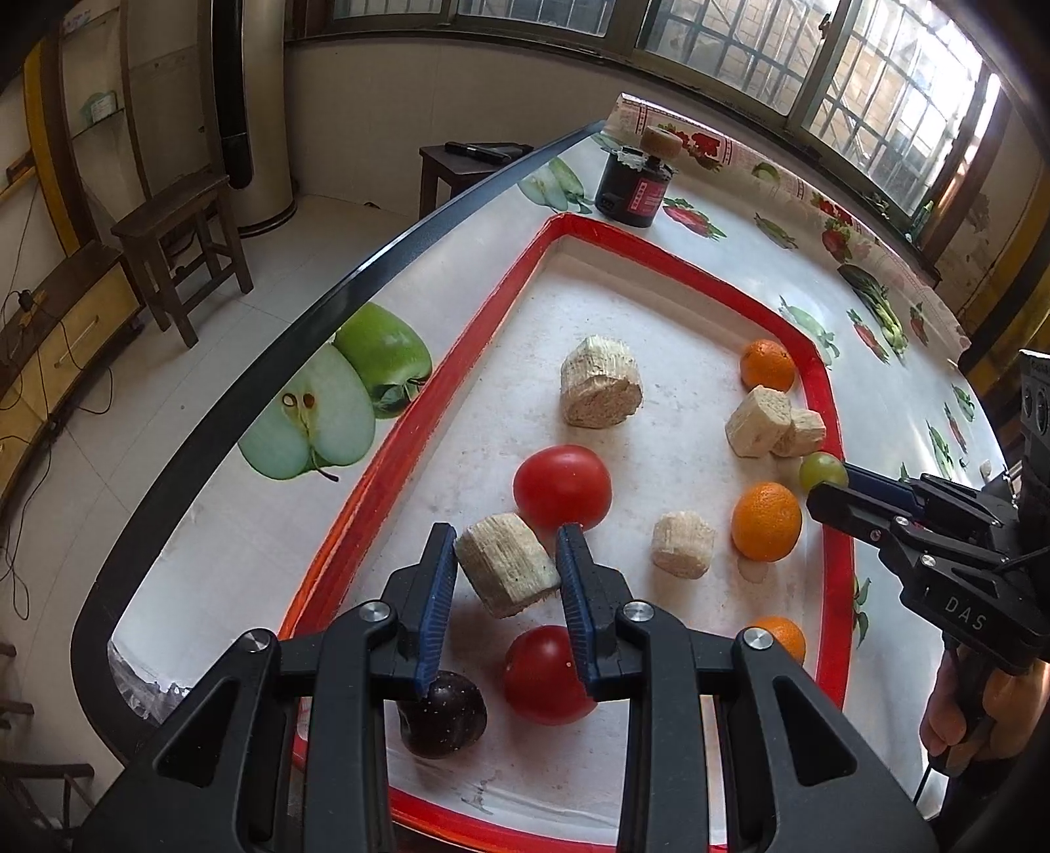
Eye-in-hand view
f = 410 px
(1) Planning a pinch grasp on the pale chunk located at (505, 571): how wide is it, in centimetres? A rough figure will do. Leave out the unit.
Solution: 2
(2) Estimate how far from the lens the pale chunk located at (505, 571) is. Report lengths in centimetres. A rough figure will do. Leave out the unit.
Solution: 10
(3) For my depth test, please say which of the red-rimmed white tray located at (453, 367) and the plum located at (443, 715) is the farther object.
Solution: red-rimmed white tray
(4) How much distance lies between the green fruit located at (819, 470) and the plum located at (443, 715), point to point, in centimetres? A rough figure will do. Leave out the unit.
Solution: 18
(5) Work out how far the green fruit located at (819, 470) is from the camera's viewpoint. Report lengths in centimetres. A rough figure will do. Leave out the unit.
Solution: 14
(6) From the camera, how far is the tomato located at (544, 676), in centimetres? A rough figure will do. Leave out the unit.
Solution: 10
